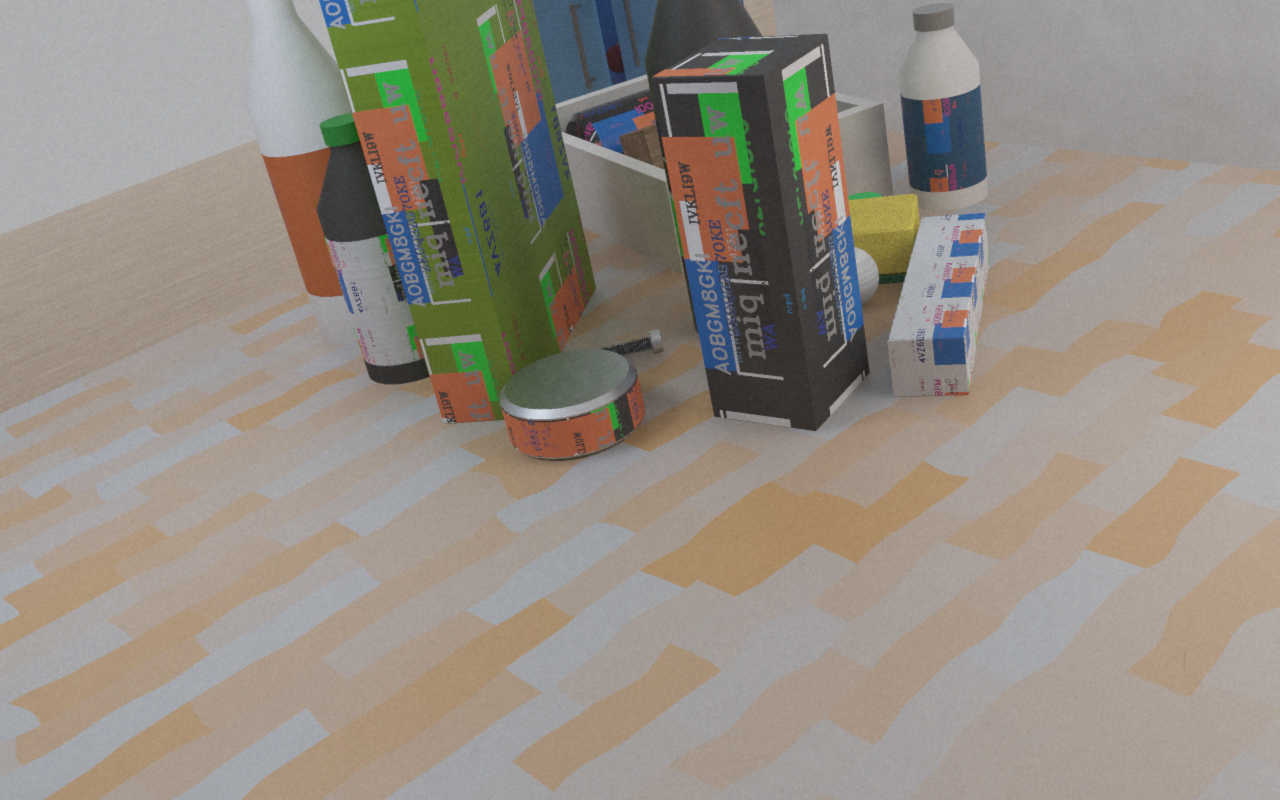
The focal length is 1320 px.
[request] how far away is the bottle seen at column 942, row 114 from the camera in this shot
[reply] Close to 983 mm.
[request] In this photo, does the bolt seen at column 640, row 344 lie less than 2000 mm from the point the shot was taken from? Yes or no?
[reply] yes
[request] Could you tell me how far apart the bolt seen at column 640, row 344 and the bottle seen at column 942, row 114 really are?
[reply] 301 mm or so.
